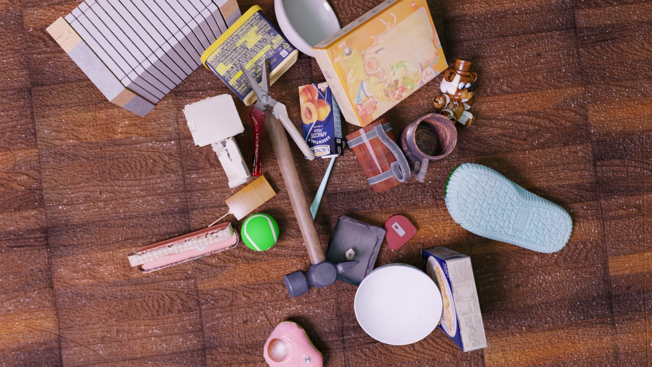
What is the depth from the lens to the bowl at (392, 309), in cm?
80.5
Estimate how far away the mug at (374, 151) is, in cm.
79.7
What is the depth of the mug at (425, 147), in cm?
80.2
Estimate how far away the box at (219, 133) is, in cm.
75.1
